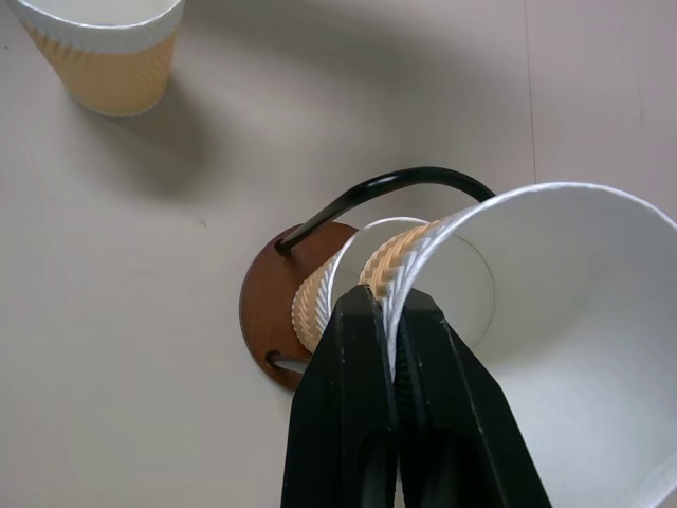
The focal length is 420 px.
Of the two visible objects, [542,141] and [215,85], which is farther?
[542,141]

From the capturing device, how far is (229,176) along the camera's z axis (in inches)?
10.45

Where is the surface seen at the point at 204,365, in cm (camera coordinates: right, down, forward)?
(-7.4, 6.4, 23.9)

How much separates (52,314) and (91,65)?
12.6 centimetres

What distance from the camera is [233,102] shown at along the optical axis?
0.904 feet

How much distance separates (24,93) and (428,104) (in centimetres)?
27.6

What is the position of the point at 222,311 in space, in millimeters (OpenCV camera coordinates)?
(-66, 34, 248)

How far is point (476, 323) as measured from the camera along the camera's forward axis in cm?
14.6

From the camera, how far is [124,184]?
24.0 centimetres

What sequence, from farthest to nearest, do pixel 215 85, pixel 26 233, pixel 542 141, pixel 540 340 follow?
pixel 542 141, pixel 215 85, pixel 26 233, pixel 540 340

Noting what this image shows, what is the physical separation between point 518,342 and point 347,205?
82 millimetres

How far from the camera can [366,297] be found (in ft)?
0.264

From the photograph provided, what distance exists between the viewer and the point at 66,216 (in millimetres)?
226

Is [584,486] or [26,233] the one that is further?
[26,233]

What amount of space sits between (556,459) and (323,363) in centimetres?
7.6

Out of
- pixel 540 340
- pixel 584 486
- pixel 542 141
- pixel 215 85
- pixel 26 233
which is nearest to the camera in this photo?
pixel 584 486

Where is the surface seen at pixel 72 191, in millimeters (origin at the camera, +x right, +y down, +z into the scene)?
(-144, -35, 229)

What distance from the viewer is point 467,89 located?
1.200 feet

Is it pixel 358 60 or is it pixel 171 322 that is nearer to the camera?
pixel 171 322

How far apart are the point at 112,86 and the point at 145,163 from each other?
49 mm

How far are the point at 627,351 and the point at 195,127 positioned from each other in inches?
9.76

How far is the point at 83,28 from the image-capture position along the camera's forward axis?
0.164 metres

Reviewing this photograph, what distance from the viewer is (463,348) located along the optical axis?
69 millimetres
